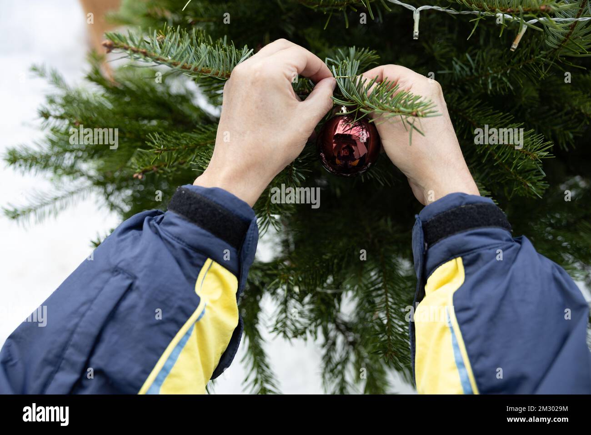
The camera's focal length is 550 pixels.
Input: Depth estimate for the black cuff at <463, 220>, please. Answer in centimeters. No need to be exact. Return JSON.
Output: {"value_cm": 55}
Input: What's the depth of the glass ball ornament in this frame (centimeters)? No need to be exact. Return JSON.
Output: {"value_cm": 57}
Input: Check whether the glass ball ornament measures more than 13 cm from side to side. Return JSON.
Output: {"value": false}
